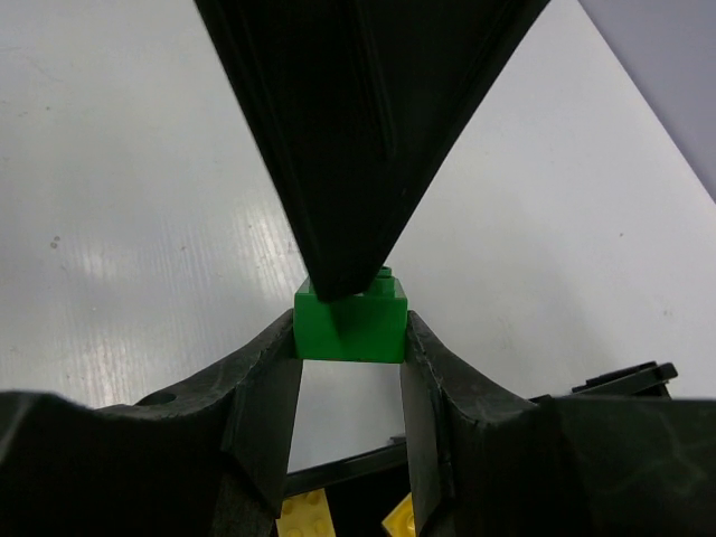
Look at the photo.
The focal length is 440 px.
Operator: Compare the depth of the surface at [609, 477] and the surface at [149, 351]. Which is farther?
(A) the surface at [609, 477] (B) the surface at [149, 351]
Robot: B
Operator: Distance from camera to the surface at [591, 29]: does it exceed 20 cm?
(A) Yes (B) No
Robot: A
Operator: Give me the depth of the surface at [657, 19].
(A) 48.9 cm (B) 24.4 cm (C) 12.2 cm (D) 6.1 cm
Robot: A
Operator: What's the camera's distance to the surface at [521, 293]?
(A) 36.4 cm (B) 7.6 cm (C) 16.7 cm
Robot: A
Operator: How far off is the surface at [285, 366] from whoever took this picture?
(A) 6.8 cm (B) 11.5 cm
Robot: B
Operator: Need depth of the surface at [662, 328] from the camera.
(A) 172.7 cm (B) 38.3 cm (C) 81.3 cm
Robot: B
